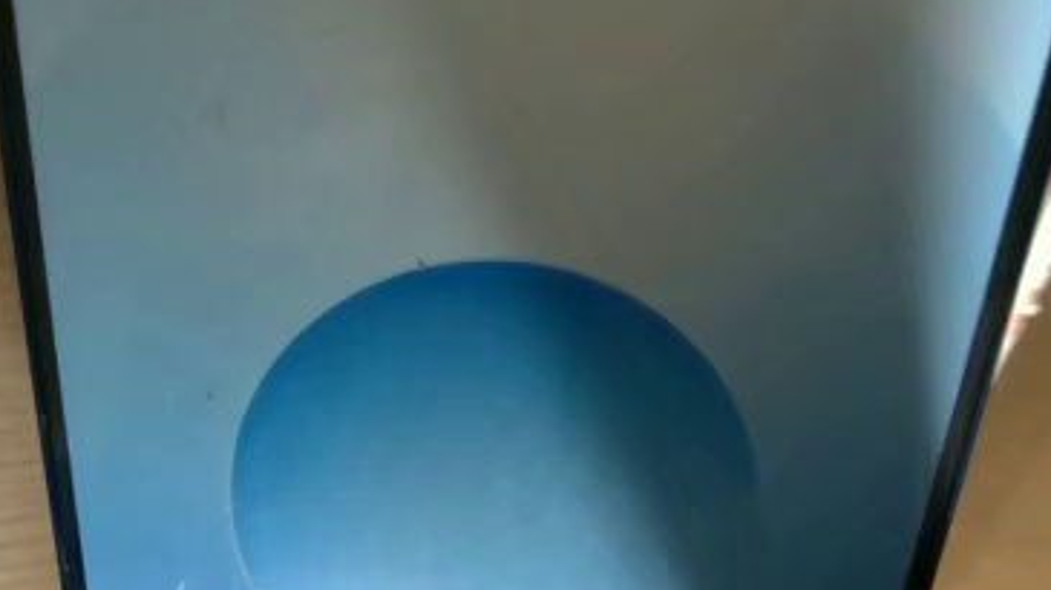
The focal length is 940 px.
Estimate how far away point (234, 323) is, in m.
0.075
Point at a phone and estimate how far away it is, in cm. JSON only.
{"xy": [525, 177], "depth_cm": 7.0}
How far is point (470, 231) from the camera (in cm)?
7.2
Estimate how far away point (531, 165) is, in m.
0.070
